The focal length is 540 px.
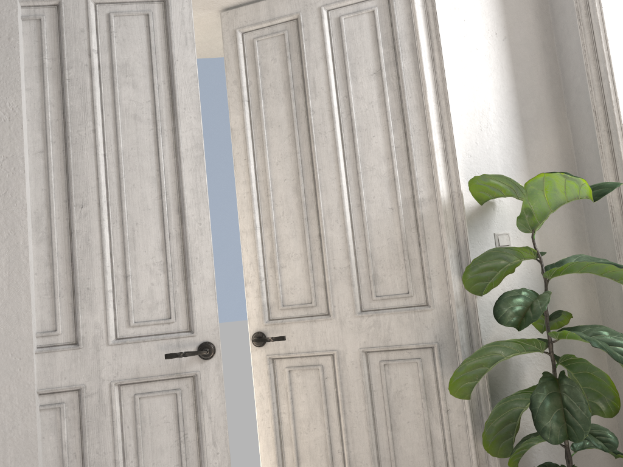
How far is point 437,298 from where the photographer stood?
2541 millimetres

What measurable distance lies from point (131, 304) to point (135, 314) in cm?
5

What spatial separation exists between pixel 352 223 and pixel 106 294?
3.94 feet

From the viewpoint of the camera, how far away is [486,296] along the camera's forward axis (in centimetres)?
253

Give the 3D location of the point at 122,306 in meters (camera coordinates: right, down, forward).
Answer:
(-0.84, 0.31, 2.40)

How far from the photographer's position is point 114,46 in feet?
8.32

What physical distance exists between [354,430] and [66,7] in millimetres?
2425

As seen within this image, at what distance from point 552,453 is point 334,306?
1204 mm

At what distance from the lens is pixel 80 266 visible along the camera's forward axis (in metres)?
2.39

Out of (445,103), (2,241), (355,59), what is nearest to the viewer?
(2,241)

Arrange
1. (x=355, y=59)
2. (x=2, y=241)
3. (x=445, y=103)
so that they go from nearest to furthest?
1. (x=2, y=241)
2. (x=445, y=103)
3. (x=355, y=59)

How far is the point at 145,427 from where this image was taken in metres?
2.36

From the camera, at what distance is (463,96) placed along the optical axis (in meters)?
2.64

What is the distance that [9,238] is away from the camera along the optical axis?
236cm

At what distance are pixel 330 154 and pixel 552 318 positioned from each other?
4.24 ft

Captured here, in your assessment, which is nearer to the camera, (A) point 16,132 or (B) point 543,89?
(A) point 16,132

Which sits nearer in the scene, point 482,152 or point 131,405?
point 131,405

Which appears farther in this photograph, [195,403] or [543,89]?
[543,89]

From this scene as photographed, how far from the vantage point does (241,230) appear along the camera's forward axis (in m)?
2.87

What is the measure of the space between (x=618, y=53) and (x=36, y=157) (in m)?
2.62

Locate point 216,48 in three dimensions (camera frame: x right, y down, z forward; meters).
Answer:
(-0.61, -1.22, 3.48)

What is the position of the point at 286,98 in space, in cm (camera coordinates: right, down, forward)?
(-13, -74, 288)

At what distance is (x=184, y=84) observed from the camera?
2535mm
